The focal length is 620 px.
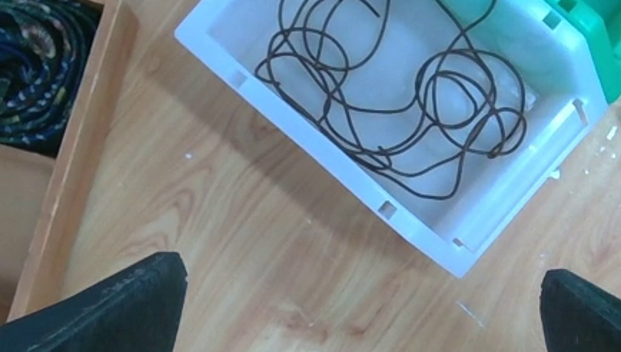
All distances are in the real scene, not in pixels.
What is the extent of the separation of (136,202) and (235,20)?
12.9 cm

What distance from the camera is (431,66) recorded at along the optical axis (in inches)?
13.63

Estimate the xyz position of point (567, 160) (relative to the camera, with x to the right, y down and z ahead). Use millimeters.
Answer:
(148, -9, 344)

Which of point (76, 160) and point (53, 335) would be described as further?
point (76, 160)

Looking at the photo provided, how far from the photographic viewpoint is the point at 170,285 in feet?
0.471

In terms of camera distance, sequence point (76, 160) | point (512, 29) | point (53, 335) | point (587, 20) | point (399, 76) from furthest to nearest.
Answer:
point (399, 76)
point (76, 160)
point (512, 29)
point (587, 20)
point (53, 335)

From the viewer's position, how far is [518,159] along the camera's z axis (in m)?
0.303

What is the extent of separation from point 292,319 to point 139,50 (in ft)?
0.582

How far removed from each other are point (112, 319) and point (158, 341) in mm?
25

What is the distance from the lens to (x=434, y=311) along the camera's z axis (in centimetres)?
35.1

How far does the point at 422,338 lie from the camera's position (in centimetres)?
35.2

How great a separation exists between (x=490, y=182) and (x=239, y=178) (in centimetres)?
14.1

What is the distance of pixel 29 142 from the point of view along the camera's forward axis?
31.2 cm

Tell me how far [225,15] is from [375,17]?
99mm

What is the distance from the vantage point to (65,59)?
0.310 m

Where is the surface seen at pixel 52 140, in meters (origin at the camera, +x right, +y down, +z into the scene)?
(-0.126, -0.017, 0.316)

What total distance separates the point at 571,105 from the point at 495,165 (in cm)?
5.8

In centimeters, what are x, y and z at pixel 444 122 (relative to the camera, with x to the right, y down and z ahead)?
(7.6, -3.0, 34.6)

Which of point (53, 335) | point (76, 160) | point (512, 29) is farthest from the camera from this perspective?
point (76, 160)

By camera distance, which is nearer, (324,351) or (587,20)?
(587,20)

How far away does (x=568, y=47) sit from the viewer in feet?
0.881

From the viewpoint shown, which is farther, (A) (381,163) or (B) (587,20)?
(A) (381,163)

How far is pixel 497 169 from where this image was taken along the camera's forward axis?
1.022ft
